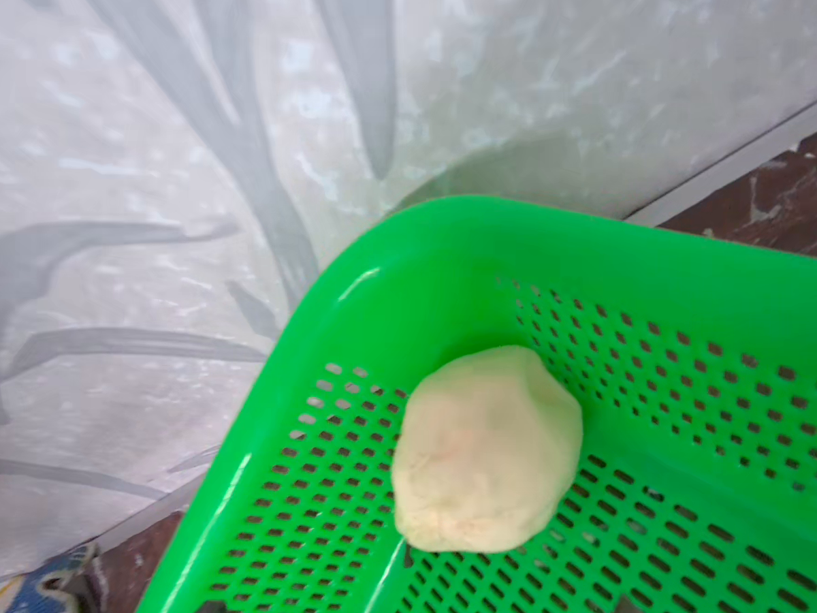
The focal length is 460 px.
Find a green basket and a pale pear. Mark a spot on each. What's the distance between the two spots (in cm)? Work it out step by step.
Green basket: pixel (764, 289), depth ≈ 9.8 cm
Pale pear: pixel (485, 449), depth ≈ 15.7 cm
Offset in the image plane ≈ 6.6 cm
Depth offset = 15.7 - 9.8 = 5.9 cm
Straight-line distance = √(offset in the image plane² + depth offset²) = √(6.6² + 5.9²) = 8.9 cm
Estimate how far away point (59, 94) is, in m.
0.153
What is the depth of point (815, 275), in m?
0.092
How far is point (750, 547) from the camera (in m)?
0.154
